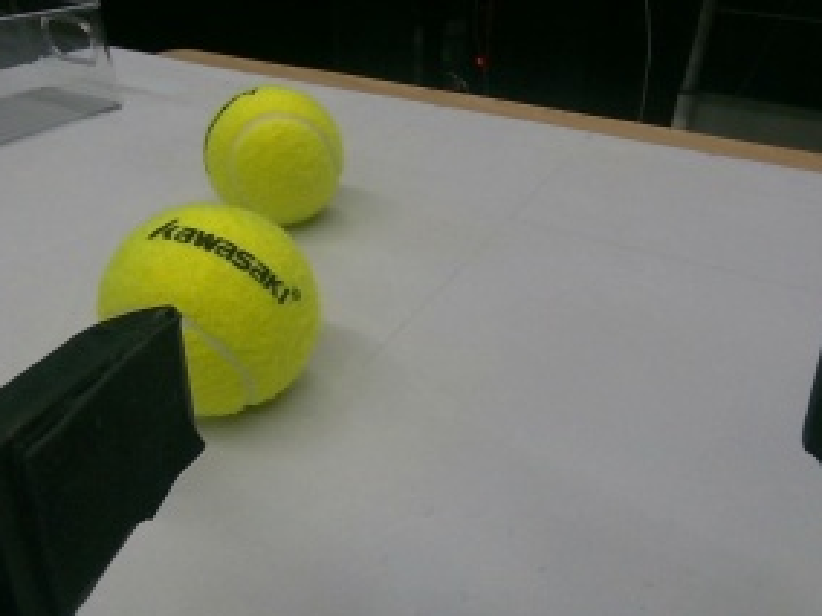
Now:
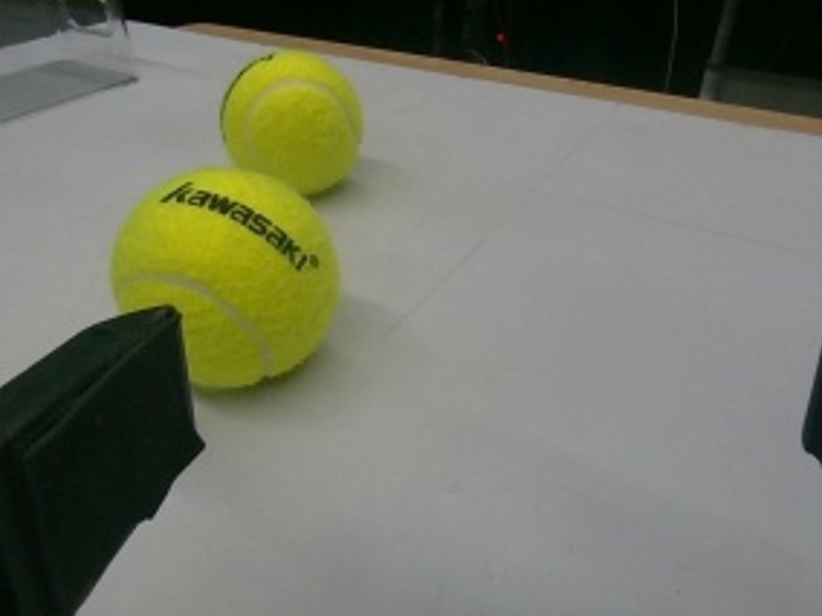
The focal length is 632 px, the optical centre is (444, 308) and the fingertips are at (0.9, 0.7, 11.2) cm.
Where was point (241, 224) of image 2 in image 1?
[225, 259]
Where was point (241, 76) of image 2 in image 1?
[224, 110]
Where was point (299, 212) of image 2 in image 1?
[281, 247]
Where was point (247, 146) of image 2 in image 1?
[230, 177]
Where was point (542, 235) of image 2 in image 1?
[518, 263]
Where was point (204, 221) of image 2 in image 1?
[189, 257]
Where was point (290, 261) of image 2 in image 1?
[273, 295]
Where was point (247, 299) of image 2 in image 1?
[231, 332]
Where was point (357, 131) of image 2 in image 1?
[337, 163]
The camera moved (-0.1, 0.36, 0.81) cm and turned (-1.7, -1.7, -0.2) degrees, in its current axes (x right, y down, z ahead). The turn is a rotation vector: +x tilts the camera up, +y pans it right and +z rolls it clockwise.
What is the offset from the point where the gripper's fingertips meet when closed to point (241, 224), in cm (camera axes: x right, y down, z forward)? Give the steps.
Match in image 1: (225, 259)
Lens distortion: small
Without the rotation = (225, 259) rotated by (1.7, 1.7, 0.2) degrees = (245, 240)
Parallax in y = 240 - 224 = 16 px
Pixels from centre = 240 - 308 = -68 px
Depth = (focal length * move down - pixels from centre * move ahead) / parallax = (632 * 0.36 - (-68) * 0.81) / 16 = (227.52 - (-55.08)) / 16 = 282.6 / 16 = 17.7 cm
Right of the camera = (x - centre x) * depth / focal length = (241 - 444) * 17.7 / 632 = -5.7 cm
Down from the camera = (y - centre y) * depth / focal length = (224 - 308) * 17.7 / 632 = -2.4 cm
From the fingertips = (right, down, depth) - fingertips = (-5.7, -2.4, 17.7) - (0.9, 0.7, 11.2) = (-6.6, -3.1, 6.5) cm
Between the fingers? no
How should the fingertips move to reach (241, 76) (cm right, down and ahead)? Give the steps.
Match in image 1: (224, 110)
Lens distortion: small
Without the rotation = (224, 110) rotated by (1.7, 1.7, 0.2) degrees = (244, 91)
Parallax in y = 91 - 76 = 15 px
Pixels from centre = 91 - 308 = -217 px
Depth = (focal length * move down - pixels from centre * move ahead) / parallax = (632 * 0.36 - (-217) * 0.81) / 15 = (227.52 - (-175.77)) / 15 = 403.29 / 15 = 26.9 cm
Right of the camera = (x - centre x) * depth / focal length = (241 - 444) * 26.9 / 632 = -8.6 cm
Down from the camera = (y - centre y) * depth / focal length = (76 - 308) * 26.9 / 632 = -9.9 cm
From the fingertips = (right, down, depth) - fingertips = (-8.6, -9.9, 26.9) - (0.9, 0.7, 11.2) = (-9.5, -10.6, 15.7) cm
Between the fingers? no
